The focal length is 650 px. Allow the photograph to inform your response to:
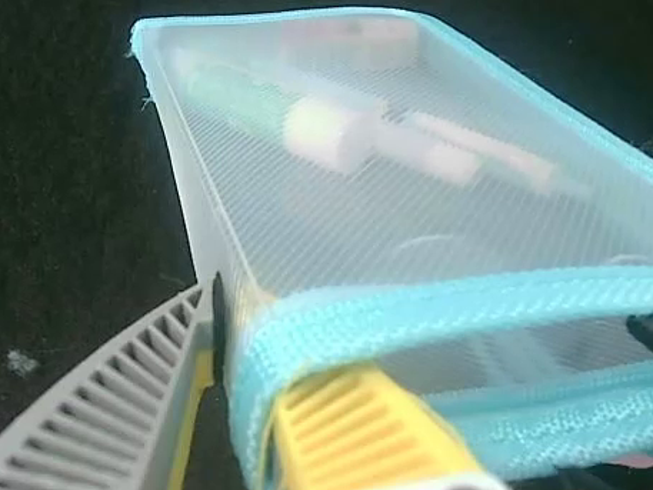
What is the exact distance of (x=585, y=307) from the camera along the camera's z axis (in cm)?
11.5

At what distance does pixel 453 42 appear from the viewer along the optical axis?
270 mm

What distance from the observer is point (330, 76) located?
25.9 centimetres

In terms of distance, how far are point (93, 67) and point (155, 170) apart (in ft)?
0.196

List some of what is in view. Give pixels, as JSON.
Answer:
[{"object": "pouch", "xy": [420, 216]}]

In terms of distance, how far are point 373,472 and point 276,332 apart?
0.089 feet

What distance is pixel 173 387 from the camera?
0.098 metres

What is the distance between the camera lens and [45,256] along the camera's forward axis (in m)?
0.278

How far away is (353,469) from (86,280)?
0.729ft

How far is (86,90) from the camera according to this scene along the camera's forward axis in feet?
0.967

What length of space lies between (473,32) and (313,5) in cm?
7.8

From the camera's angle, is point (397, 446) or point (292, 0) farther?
point (292, 0)

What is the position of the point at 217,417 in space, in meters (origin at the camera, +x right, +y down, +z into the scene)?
(-0.044, 0.070, 0.266)

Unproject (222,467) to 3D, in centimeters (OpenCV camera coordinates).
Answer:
(-4.2, 8.9, 26.3)

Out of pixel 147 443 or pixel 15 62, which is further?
pixel 15 62

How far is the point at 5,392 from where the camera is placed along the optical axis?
266 mm

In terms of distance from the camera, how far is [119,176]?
0.943ft
